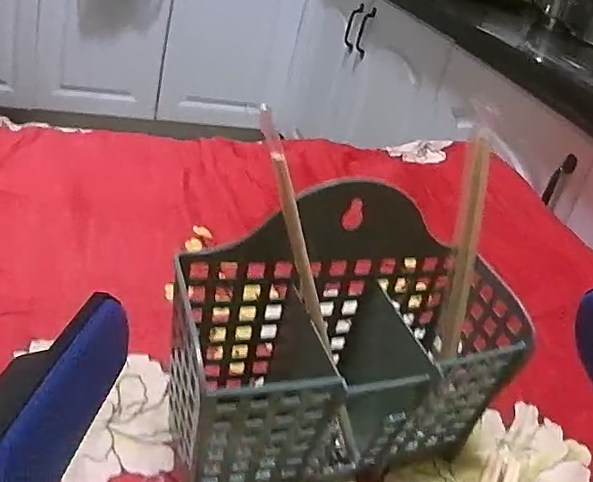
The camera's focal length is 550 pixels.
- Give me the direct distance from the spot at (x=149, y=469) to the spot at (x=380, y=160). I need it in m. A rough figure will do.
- approx. 0.46 m
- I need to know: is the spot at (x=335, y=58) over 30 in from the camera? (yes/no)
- yes
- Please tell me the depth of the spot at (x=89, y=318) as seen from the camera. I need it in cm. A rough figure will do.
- approx. 10 cm
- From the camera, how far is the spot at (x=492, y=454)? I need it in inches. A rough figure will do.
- approx. 13 in
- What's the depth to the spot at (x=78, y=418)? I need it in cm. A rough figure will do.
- approx. 9 cm
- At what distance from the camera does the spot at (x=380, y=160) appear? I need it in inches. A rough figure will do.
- approx. 25 in
